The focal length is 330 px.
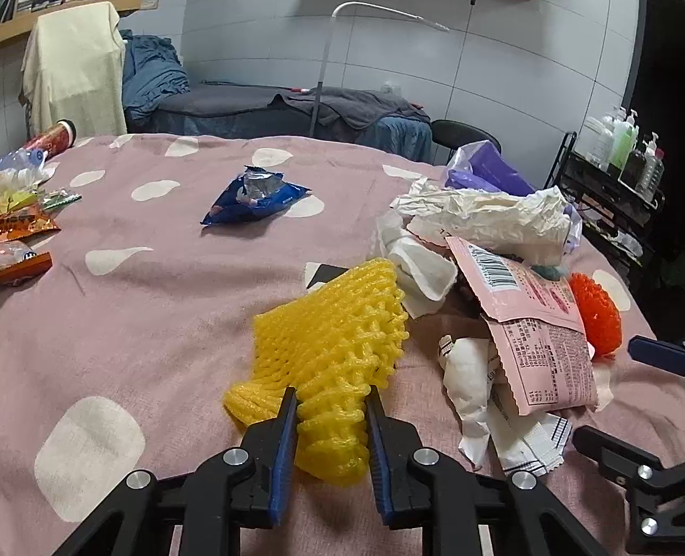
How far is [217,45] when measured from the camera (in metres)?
1.89

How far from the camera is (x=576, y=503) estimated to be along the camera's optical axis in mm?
100

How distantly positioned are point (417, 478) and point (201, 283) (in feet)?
0.60

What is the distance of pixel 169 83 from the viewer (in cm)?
139.1

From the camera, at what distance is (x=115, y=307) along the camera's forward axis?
18.5 centimetres

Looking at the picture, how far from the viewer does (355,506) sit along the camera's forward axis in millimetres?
105

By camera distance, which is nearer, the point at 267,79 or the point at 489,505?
the point at 489,505

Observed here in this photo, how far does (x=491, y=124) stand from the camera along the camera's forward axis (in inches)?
49.21

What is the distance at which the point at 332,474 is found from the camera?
92 millimetres

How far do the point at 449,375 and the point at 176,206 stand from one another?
0.34m

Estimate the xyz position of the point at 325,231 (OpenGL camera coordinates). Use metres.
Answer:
(-0.016, 0.043, -0.300)

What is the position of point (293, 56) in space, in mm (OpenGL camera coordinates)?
(-279, 1368, -1634)

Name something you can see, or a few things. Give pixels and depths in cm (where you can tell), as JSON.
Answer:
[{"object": "pink polka-dot cloth", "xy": [120, 330], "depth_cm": 17.0}, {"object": "pink snack bag", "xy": [532, 324], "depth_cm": 14.6}, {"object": "blue wrapper", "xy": [252, 197], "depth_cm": 28.6}, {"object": "orange foam net", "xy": [596, 319]}, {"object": "yellow foam fruit net", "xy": [331, 340]}]

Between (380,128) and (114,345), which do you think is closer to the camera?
(114,345)

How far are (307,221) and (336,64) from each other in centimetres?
166.5

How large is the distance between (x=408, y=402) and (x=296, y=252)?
15.7 cm

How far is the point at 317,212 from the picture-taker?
33.8 cm

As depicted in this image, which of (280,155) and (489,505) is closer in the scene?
(489,505)
